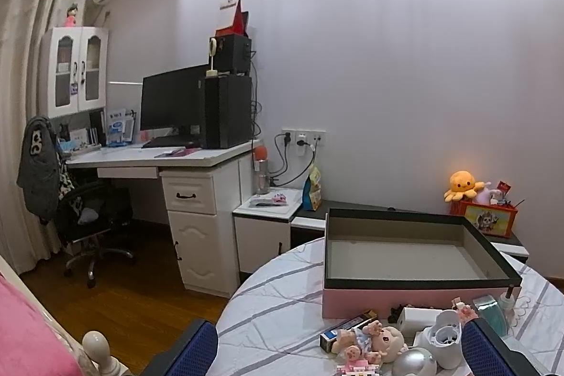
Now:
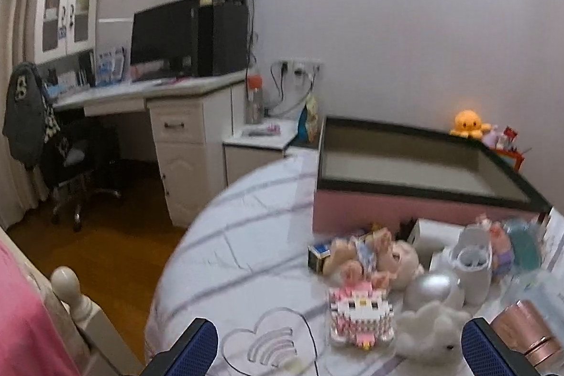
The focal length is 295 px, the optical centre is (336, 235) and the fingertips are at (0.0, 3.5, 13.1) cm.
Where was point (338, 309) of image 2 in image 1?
out of view
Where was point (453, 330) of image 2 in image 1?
out of view
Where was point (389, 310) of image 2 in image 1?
out of view
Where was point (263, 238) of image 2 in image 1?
[283, 324]
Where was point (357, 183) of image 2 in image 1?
[356, 281]
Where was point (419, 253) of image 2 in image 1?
[404, 334]
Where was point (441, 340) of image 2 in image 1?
out of view
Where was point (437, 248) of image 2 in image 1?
[419, 328]
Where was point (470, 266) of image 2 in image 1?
[445, 341]
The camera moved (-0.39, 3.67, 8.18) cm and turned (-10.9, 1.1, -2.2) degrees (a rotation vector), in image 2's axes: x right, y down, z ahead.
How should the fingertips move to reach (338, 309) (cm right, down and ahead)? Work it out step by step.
In image 1: out of view, so can't triangulate
Estimated depth: about 19.2 cm
Right of the camera = (x - centre x) * depth / focal length = (338 - 336) * 19.2 / 295 = 0.1 cm
Down from the camera = (y - centre y) * depth / focal length = (309 - 235) * 19.2 / 295 = 4.8 cm
Offset = (right, down, depth) - fingertips = (0.1, 4.8, 19.2) - (0.0, 3.5, 13.1) = (0.1, 1.3, 6.1) cm
Between the fingers? no
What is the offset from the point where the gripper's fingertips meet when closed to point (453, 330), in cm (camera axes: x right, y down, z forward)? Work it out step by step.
In image 1: out of view, so can't triangulate
Estimated depth: about 16.4 cm
Right of the camera: about 7.2 cm
Down from the camera: about 5.8 cm
Offset = (right, down, depth) - fingertips = (7.2, 5.8, 16.4) - (0.0, 3.5, 13.1) = (7.2, 2.3, 3.3) cm
Between the fingers? no
